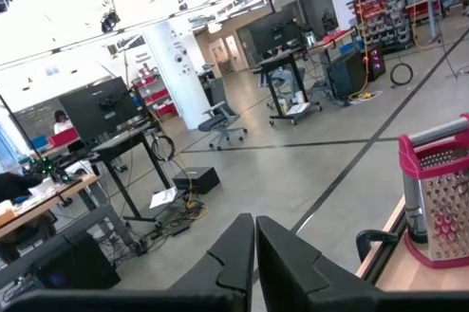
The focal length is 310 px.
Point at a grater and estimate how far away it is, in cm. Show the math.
Location: (456, 237)
Edges: (427, 129), (465, 265)
Apparent span = √((465 - 427)² + (265 - 129)²) = 141 px
True span ≈ 24.5 cm
Depth = focal length · true span / apparent span = 310 · 24.5 / 141 = 53.9 cm
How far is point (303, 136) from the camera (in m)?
3.857
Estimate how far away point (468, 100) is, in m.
2.923
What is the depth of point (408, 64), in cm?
453.3
